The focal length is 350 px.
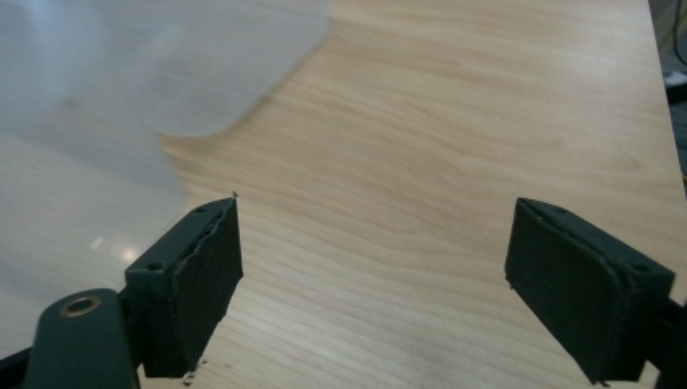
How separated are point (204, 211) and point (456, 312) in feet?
0.387

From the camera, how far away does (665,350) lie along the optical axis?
0.062 meters

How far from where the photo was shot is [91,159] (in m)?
0.212

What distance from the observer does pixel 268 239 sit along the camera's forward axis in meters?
0.178

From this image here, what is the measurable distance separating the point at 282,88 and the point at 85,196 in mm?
138

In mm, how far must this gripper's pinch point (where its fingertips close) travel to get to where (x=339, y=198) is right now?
81

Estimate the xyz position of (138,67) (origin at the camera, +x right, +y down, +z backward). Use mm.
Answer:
(-156, -97, -266)

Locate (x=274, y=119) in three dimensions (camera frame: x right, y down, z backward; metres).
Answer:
(-0.045, -0.049, -0.231)

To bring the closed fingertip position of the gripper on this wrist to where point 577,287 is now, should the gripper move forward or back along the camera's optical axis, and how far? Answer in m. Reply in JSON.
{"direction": "back", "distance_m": 0.039}

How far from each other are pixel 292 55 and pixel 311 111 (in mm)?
67

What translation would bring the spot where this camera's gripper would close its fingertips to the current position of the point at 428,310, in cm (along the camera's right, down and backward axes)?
(2.9, 4.5, -4.3)

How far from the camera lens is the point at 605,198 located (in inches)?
7.45

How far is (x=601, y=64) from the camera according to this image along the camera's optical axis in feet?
0.857

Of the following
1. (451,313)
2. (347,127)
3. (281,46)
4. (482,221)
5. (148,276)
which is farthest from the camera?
(281,46)

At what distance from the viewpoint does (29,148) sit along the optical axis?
218mm

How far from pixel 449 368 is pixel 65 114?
0.916ft

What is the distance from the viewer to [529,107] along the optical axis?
0.766ft

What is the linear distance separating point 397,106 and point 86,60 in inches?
9.61

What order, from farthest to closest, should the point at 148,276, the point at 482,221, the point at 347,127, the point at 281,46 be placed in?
the point at 281,46 > the point at 347,127 > the point at 482,221 > the point at 148,276

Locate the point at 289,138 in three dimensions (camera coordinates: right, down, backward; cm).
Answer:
(-3.3, -3.5, -22.0)

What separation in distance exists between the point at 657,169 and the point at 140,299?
259mm

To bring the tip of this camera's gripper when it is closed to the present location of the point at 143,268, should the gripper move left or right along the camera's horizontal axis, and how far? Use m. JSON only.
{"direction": "left", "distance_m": 0.045}

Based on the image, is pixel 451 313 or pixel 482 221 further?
pixel 482 221

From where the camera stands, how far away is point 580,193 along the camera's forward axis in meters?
0.191

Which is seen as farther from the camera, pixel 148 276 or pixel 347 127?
pixel 347 127

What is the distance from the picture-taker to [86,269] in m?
0.170

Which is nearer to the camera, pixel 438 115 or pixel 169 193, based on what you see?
pixel 169 193
